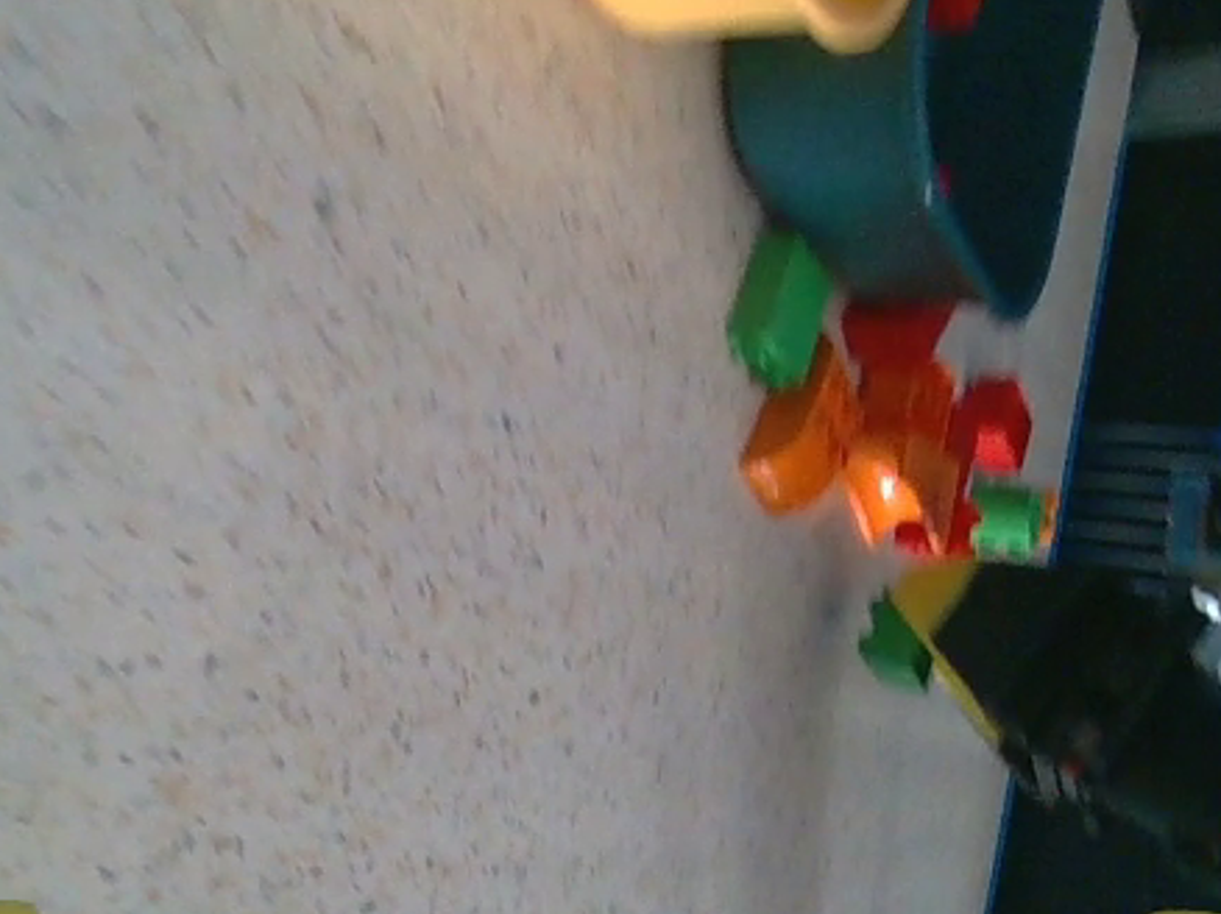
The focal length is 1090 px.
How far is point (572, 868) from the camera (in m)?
0.32
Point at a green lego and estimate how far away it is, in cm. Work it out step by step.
Pixel: (784, 288)
Edge pixels: (757, 378), (802, 240)
Apparent size = sqrt((802 - 757)^2 + (378 - 240)^2) = 145 px
Real size: about 4.7 cm
Depth = focal length * real size / apparent size = 1090 * 4.7 / 145 = 35.3 cm
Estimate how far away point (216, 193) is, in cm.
19.6
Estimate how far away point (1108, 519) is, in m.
0.77
